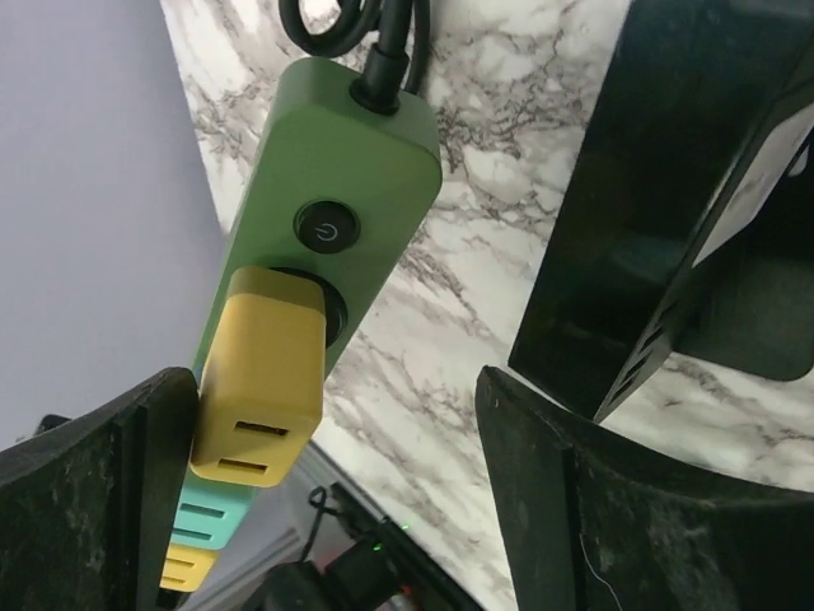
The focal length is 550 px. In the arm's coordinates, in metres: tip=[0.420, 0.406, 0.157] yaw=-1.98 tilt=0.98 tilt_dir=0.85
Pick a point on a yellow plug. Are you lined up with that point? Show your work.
Yellow plug: pixel (262, 376)
Going straight down, the gripper lands at: (334, 378)
Error right in the image ≈ 0.008 m, after correcting for the viewing angle (in raw pixels, the point is left of the landing spot)
Error up in the image ≈ 0.020 m
Image right, in the arm's axes = (cos(yaw), sin(yaw)) = (cos(-1.98), sin(-1.98)) = (-0.398, -0.917)
Image up, in the arm's axes = (-sin(yaw), cos(yaw)) = (0.917, -0.398)
Move = error right * image right + error up * image up = 0.008 * (-0.398, -0.917) + 0.020 * (0.917, -0.398) = (0.015, -0.015) m
New position = tip + move = (0.420, 0.406) + (0.015, -0.015) = (0.435, 0.391) m
Distance to move = sqrt(0.015^2 + (-0.015)^2) = 0.021 m
Lined up (within 0.02 m)? 0.021 >= 0.02, so no
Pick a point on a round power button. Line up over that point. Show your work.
Round power button: pixel (326, 223)
Going straight down, the gripper lands at: (334, 378)
Error right in the image ≈ -0.004 m
Error up in the image ≈ 0.045 m
Image right, in the arm's axes = (cos(yaw), sin(yaw)) = (cos(-1.98), sin(-1.98)) = (-0.398, -0.917)
Image up, in the arm's axes = (-sin(yaw), cos(yaw)) = (0.917, -0.398)
Move = error right * image right + error up * image up = -0.004 * (-0.398, -0.917) + 0.045 * (0.917, -0.398) = (0.043, -0.014) m
New position = tip + move = (0.420, 0.406) + (0.043, -0.014) = (0.463, 0.392) m
Distance to move = sqrt(0.043^2 + (-0.014)^2) = 0.045 m
Already lined up (within 0.02 m)? 0.045 >= 0.02, so no
